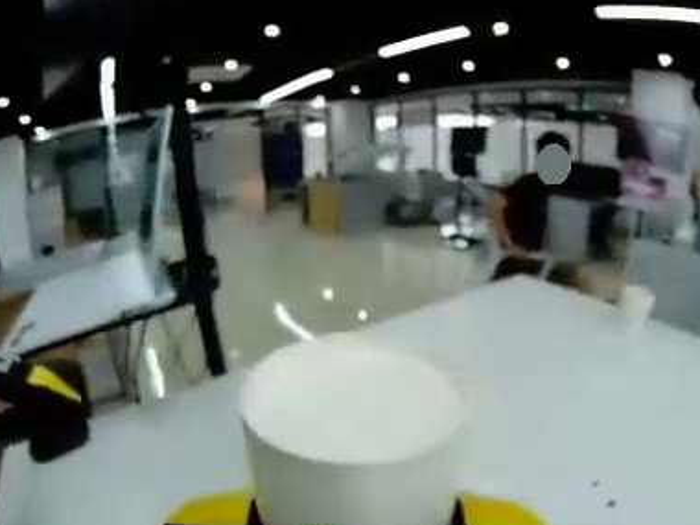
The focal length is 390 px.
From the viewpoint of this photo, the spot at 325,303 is 3.38 meters away.
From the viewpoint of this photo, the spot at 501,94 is 4.98 meters away.
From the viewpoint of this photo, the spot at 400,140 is 5.64 meters away.
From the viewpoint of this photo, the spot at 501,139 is 5.14 meters away.
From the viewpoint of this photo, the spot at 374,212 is 5.40 meters away.
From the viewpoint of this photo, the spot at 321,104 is 5.66 meters away.
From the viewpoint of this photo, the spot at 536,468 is 0.34 meters away.
